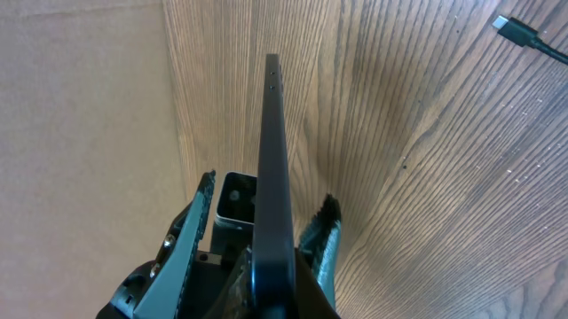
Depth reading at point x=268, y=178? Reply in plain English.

83 millimeters.

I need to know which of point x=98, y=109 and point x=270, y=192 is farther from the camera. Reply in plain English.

Point x=98, y=109 sits farther back.

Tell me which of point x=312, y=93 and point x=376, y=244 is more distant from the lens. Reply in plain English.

Point x=376, y=244 is farther.

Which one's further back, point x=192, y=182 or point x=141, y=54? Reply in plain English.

Point x=192, y=182 is the more distant one.

